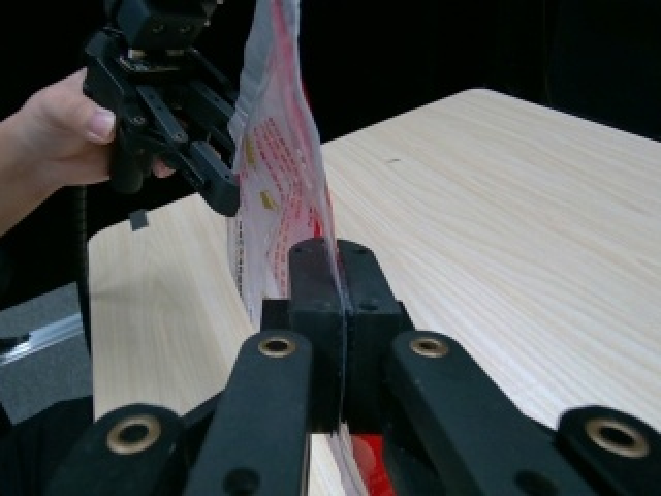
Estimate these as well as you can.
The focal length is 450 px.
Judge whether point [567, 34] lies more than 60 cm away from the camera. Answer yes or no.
Yes.
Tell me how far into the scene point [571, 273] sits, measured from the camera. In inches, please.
14.6 in.
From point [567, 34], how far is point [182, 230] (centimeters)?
135.9 cm.
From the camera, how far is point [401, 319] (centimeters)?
8.1 cm.
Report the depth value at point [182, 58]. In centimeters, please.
26.3 cm.
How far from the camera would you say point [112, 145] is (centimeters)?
30.5 cm.
